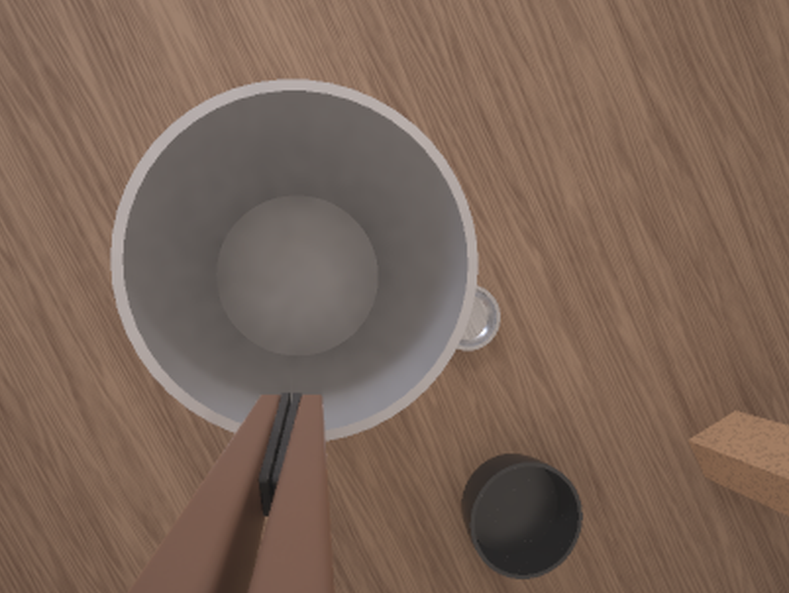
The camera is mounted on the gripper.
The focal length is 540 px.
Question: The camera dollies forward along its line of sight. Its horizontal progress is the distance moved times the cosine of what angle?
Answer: roughly 79 deg

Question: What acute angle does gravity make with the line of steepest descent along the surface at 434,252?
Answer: roughly 0 deg

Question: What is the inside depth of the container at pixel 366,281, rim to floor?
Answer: roughly 21.4 centimetres

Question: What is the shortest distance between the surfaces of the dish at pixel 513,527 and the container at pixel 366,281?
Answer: roughly 14.2 centimetres

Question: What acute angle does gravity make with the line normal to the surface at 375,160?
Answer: roughly 90 deg

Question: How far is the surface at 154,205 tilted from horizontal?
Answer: roughly 90 deg

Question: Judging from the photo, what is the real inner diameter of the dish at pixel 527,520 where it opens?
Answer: roughly 8.4 centimetres

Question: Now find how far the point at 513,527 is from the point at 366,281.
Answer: roughly 23.3 centimetres

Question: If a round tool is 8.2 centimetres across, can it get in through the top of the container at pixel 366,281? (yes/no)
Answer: yes

